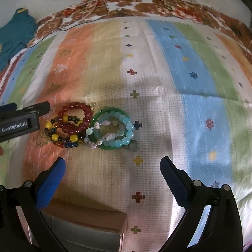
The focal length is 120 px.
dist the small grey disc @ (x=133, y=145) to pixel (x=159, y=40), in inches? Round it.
12
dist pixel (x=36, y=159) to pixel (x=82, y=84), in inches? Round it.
7
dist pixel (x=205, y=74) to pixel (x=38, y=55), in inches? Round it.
21
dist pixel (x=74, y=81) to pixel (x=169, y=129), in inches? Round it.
9
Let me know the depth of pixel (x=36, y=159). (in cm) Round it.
18
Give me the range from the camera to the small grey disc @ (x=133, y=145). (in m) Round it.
0.18
